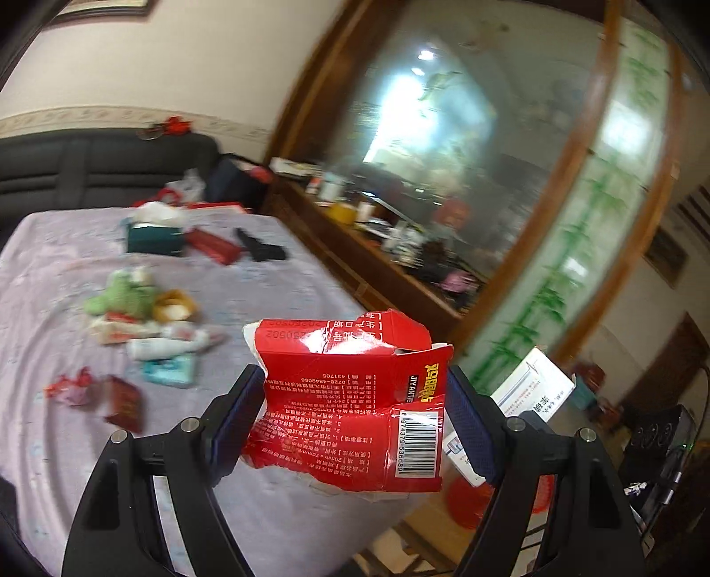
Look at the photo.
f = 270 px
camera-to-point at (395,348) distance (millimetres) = 102
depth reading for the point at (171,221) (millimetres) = 496
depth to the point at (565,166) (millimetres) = 465
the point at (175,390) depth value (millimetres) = 303
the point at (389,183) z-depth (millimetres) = 1030
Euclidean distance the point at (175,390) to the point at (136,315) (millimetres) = 140
